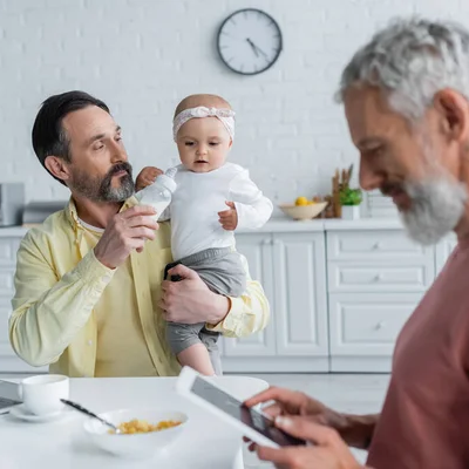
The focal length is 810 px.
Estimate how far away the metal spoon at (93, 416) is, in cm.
151.5
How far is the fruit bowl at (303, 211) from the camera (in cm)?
453.5
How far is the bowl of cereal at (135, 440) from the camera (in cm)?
133.7
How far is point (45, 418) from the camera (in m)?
1.587
